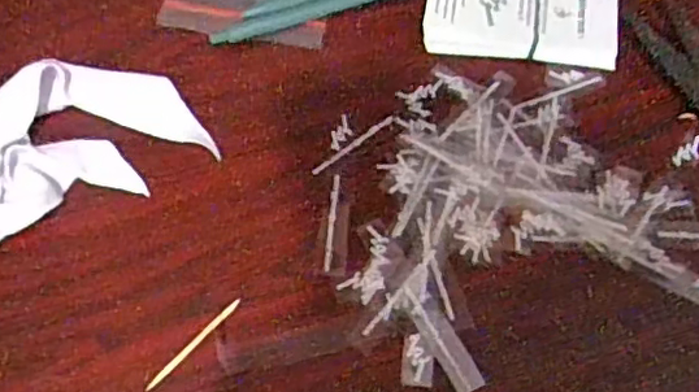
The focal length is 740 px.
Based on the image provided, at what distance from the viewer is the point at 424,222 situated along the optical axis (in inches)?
15.12

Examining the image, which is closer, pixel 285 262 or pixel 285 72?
pixel 285 262

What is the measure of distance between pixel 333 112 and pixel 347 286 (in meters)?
0.107

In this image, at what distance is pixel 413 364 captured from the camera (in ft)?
1.141

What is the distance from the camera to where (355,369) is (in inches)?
13.74

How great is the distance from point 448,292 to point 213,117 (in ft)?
0.532

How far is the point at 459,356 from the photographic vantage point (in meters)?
0.350

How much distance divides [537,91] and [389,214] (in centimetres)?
11.7

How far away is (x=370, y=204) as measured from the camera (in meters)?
0.391

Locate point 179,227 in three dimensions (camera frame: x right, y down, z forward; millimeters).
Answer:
(-87, 16, 384)

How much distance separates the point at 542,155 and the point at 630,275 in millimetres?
80

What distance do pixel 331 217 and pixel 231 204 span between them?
5.3 centimetres

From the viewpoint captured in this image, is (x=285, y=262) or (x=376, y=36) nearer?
(x=285, y=262)

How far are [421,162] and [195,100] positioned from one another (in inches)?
5.20

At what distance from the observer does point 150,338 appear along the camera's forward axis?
356 millimetres

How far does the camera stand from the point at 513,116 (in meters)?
0.417

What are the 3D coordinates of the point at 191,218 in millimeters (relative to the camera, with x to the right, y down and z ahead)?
(-82, 12, 386)

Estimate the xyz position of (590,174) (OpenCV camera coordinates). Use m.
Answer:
(0.129, -0.011, 0.395)

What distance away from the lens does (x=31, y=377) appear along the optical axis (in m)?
0.343

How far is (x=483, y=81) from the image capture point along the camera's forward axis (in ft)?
1.407

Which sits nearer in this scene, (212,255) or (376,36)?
(212,255)
